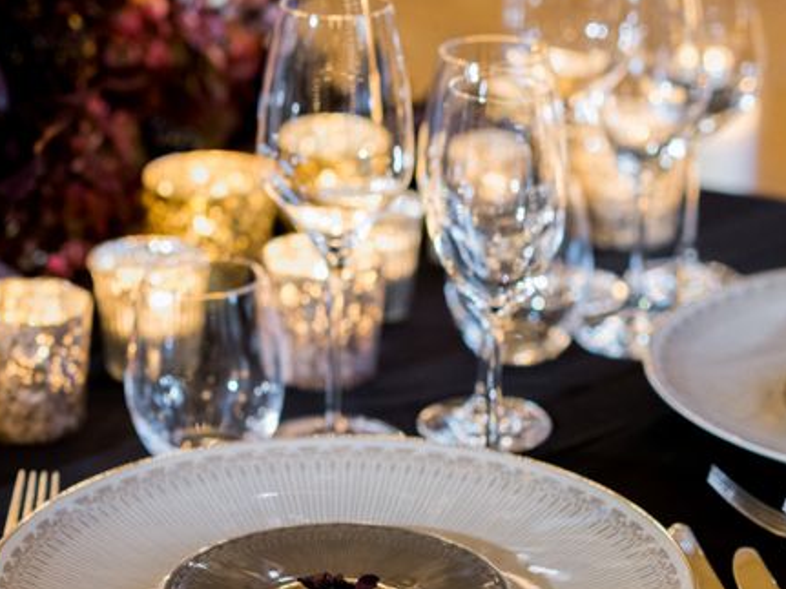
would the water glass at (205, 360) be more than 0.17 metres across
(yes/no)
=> No
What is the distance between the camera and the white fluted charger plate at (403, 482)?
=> 1.37 metres
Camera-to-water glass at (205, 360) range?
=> 1.45 metres
